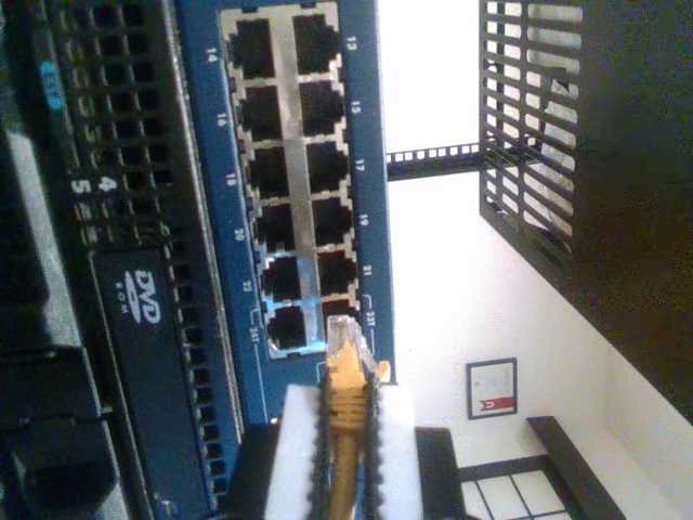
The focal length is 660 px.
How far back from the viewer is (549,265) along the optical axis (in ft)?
1.57

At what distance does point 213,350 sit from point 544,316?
448.0 centimetres

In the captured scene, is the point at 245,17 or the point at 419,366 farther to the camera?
the point at 419,366

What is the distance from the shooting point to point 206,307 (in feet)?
0.51

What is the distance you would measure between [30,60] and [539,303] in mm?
4451

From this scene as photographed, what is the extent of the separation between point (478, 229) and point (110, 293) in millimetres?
3719

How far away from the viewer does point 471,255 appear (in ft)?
13.52

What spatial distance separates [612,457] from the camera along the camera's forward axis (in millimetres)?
4429

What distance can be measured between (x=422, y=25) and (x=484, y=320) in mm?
2487

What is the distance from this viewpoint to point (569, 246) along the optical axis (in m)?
0.44

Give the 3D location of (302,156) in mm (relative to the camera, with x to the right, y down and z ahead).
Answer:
(-12, -24, 157)

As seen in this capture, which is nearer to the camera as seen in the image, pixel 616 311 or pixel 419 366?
pixel 616 311

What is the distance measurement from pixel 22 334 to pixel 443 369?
4.53m

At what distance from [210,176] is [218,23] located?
0.03 metres

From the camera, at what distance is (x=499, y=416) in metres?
4.81

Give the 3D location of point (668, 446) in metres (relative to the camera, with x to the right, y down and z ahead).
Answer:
(1.805, 1.087, 3.817)

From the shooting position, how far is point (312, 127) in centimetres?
15.5

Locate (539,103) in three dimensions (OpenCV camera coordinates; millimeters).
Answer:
(127, -106, 456)

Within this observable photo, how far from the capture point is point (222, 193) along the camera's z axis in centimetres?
15.7

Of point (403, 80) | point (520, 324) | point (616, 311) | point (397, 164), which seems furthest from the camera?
point (520, 324)

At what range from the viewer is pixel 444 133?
2.56m

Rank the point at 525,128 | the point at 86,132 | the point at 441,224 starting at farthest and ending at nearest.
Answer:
the point at 441,224 → the point at 525,128 → the point at 86,132
